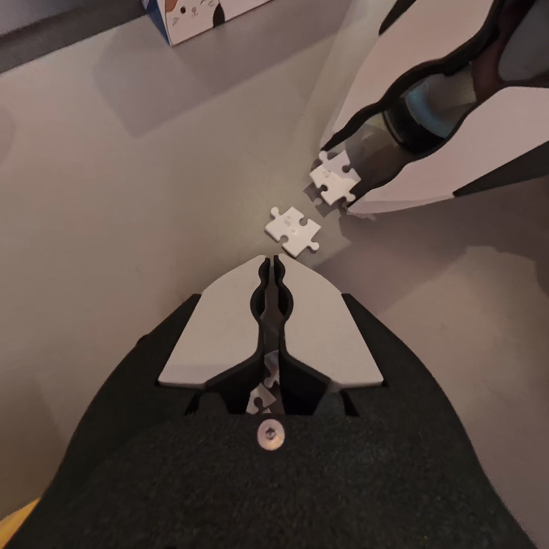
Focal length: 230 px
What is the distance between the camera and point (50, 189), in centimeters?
I'd say 14.4 cm.

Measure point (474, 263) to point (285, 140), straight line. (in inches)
Around 6.5 in, point to point.

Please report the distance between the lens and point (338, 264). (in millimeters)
Its depth is about 158 mm.

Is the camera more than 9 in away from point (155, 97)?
No.

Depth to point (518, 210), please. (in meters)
Estimated at 0.177 m.

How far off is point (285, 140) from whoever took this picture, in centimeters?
Point (285, 140) sits about 16.5 cm away.

